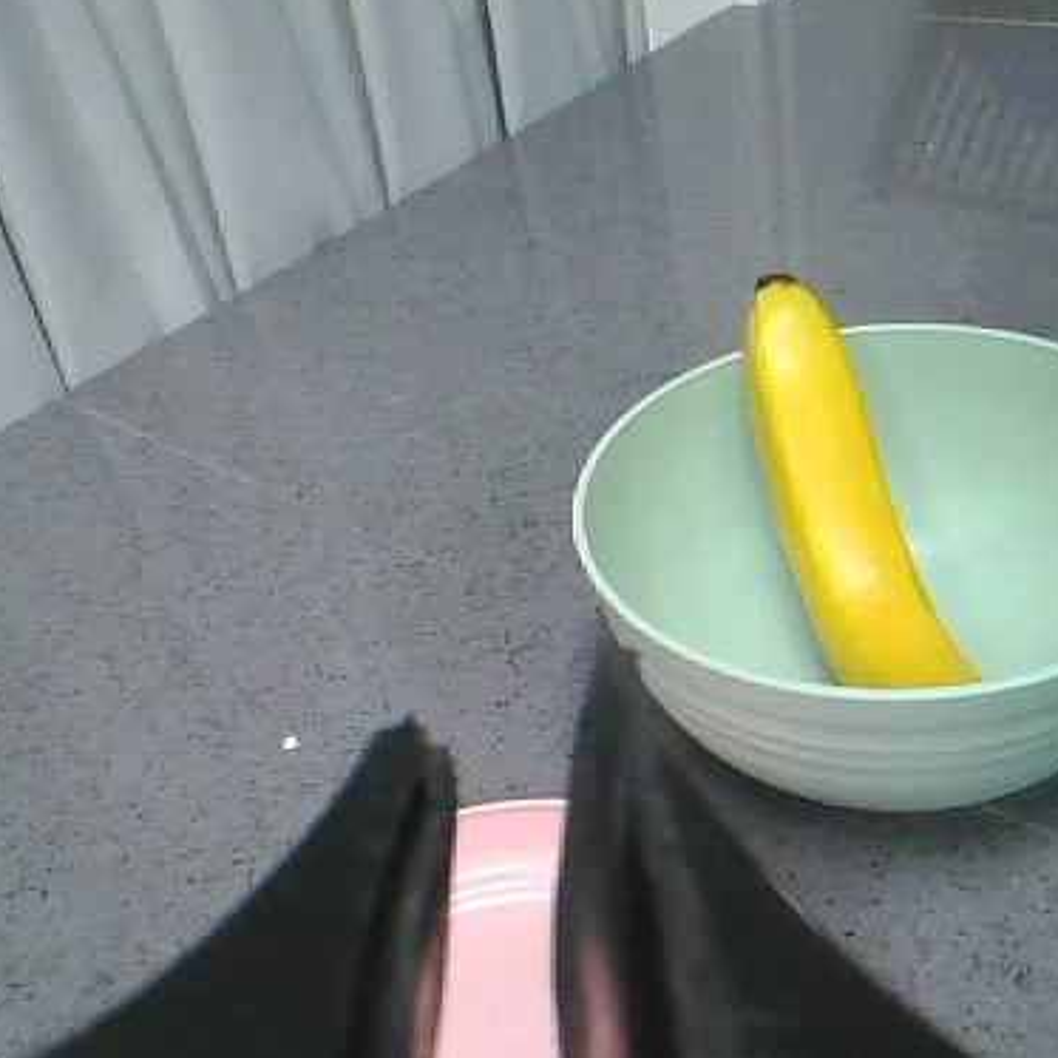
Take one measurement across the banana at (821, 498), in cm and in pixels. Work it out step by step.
Actual span ~ 3.9 cm
Endpoints: (778, 516), (883, 473)
Apparent span = sqrt((883 - 778)**2 + (516 - 473)**2) = 113 px
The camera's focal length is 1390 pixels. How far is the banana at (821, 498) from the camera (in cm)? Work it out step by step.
Depth = focal length * actual span / apparent span = 1390 * 3.9 / 113 = 48.0 cm
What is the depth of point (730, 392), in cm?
52.1
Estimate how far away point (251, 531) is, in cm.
65.7
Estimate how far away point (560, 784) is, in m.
0.491
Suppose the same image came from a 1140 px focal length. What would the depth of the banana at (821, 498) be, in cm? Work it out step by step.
Depth = focal length * actual span / apparent span = 1140 * 3.9 / 113 = 39.3 cm
